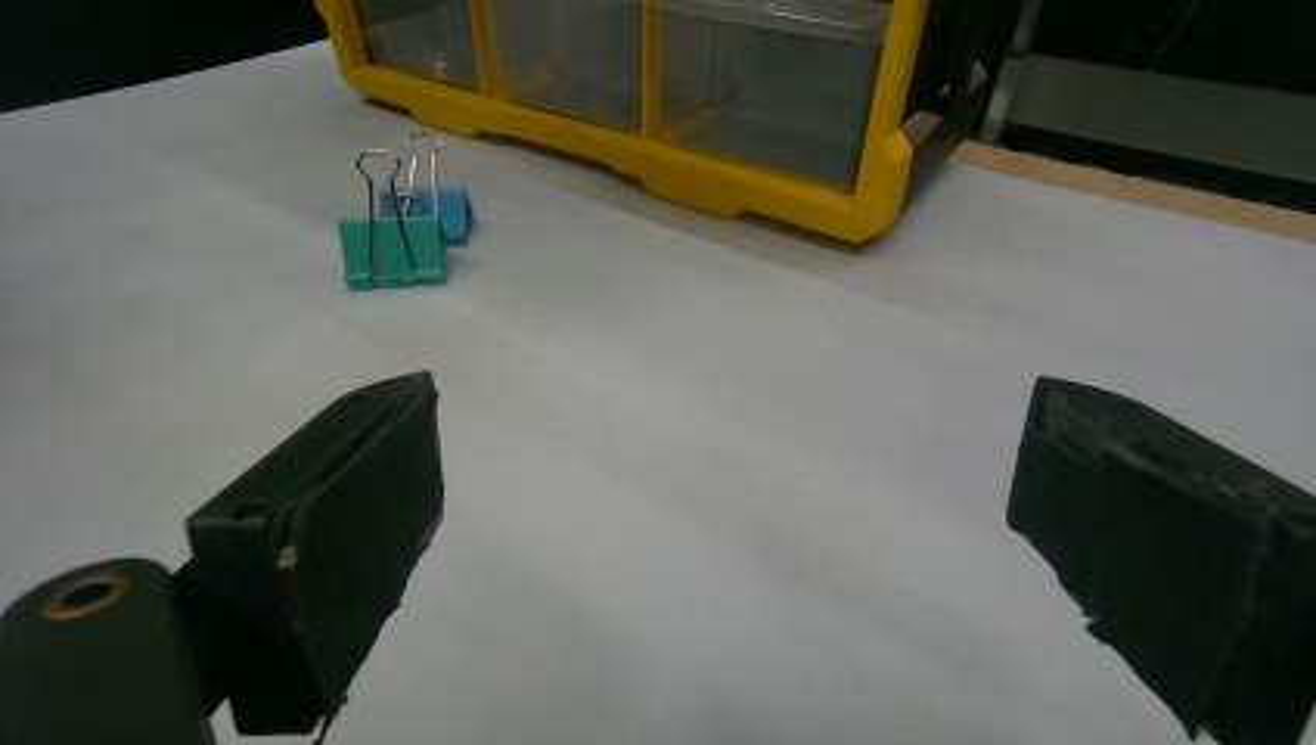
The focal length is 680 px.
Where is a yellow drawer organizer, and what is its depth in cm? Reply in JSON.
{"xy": [737, 100], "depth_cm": 31.9}
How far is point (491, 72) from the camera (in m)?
0.40
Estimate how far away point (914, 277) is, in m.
0.30
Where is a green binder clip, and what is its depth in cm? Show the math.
Pixel: (395, 249)
Edge pixels: (338, 222), (434, 214)
Size in the image = √((434 - 338)² + (222 - 214)²) = 96 px
Physical size ≈ 4.0 cm
Distance from the camera = focal length · physical size / size in the image = 680 · 4.0 / 96 = 28.3 cm
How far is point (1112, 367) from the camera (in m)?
0.25
